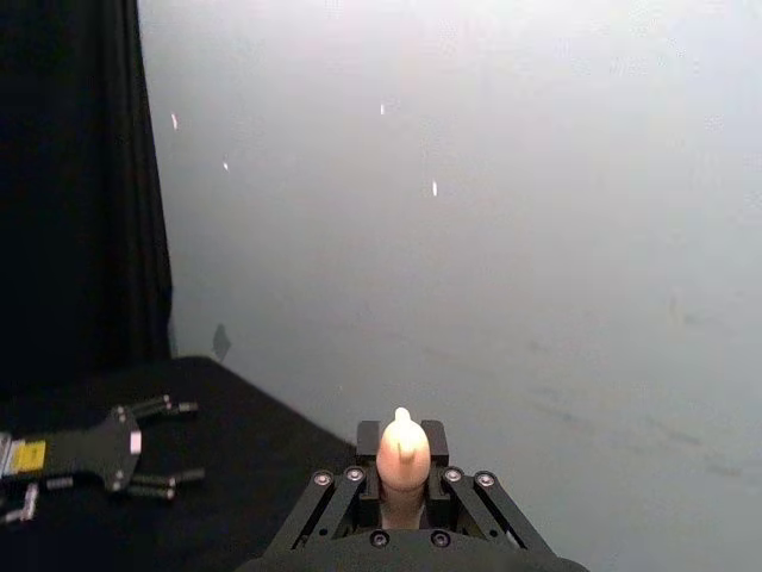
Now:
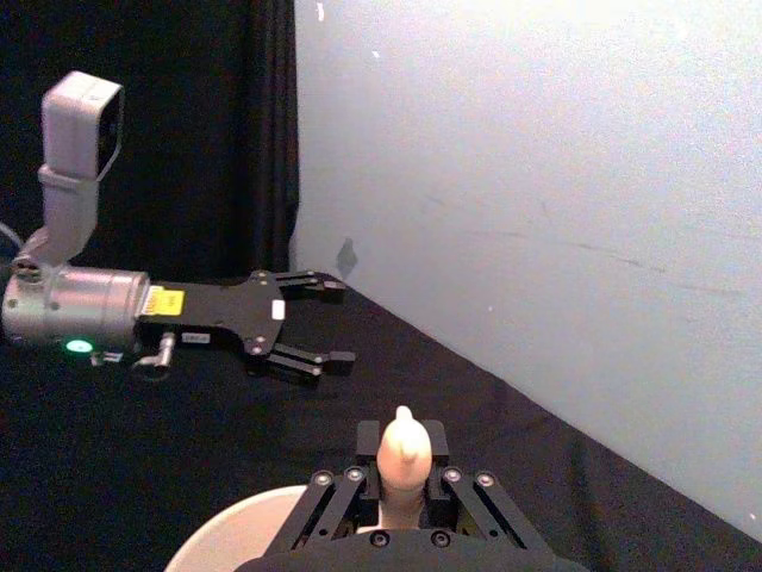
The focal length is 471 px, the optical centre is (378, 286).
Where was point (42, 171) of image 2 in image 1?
out of view
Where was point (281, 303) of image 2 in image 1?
[138, 435]
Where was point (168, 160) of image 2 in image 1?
[30, 263]
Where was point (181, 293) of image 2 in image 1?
[43, 444]
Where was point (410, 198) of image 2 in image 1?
[267, 292]
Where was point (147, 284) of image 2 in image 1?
[9, 441]
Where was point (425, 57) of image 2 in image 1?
[266, 176]
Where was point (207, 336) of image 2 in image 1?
[70, 480]
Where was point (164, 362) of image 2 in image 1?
[30, 515]
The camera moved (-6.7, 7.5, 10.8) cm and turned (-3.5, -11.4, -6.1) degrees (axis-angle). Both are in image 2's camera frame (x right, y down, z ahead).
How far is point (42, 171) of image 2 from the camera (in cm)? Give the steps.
Match in image 1: out of view, so can't triangulate
Depth ~ 23.5 cm
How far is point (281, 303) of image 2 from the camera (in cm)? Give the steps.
Match in image 1: (138, 435)
Lens distortion: small
Corrected for the turn = (138, 435) rotated by (3.5, 11.4, 6.1) degrees = (238, 375)
Shift in y = 375 - 303 = 72 px
Pixels from centre = 375 - 286 = 89 px
Depth = (focal length * move down - pixels from centre * move ahead) / shift = (471 * 7.5 - 89 * 10.8) / 72 = (3532.5 - 961.2) / 72 = 2571.3 / 72 = 35.7 cm
